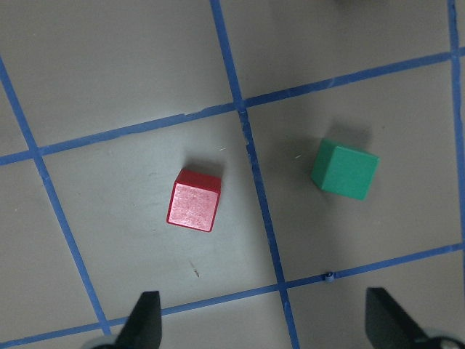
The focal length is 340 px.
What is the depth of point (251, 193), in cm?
40.4
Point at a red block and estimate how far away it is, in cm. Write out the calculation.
Location: (196, 193)
Edge pixels: (188, 227), (200, 173)
Span in the image = sqrt((200 - 188)^2 + (227 - 173)^2) = 55 px
Physical span ≈ 6.1 cm
Distance from the camera = focal length * physical span / span in the image = 340 * 6.1 / 55 = 37.7 cm
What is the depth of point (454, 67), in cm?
36.7
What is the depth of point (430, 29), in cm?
35.6
